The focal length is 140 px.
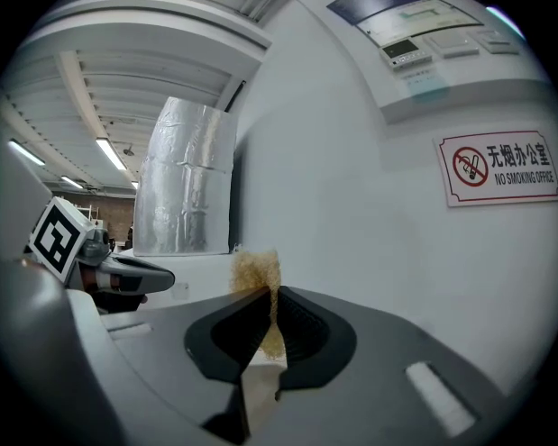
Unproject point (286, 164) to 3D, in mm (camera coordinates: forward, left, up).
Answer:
(404, -23, 183)

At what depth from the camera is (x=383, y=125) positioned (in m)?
0.197

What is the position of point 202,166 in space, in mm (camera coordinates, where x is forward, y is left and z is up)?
(480, 308, 229)

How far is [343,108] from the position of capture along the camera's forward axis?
0.852ft

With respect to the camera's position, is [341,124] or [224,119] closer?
[341,124]

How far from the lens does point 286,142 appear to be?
0.410m

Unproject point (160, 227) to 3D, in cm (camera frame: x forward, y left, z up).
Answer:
(38.3, 40.9, -1.7)

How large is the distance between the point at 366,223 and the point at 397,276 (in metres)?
0.107

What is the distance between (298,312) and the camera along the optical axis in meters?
0.077

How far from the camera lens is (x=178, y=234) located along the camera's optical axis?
0.421 m

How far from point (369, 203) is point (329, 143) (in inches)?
6.89

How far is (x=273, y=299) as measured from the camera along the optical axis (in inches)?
4.02

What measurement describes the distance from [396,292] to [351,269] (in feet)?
0.302

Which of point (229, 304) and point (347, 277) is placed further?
point (347, 277)

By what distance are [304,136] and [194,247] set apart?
1.732 feet

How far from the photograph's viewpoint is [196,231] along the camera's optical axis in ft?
1.525

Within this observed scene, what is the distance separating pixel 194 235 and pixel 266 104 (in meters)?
0.685

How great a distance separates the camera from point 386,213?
203 millimetres

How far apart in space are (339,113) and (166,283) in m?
0.486

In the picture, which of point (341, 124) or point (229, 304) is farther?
point (341, 124)

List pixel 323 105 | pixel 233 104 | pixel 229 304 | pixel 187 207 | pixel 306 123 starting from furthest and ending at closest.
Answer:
pixel 233 104
pixel 187 207
pixel 306 123
pixel 323 105
pixel 229 304

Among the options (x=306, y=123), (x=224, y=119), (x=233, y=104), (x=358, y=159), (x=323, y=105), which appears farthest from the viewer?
(x=233, y=104)

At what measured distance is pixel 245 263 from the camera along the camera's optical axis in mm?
122
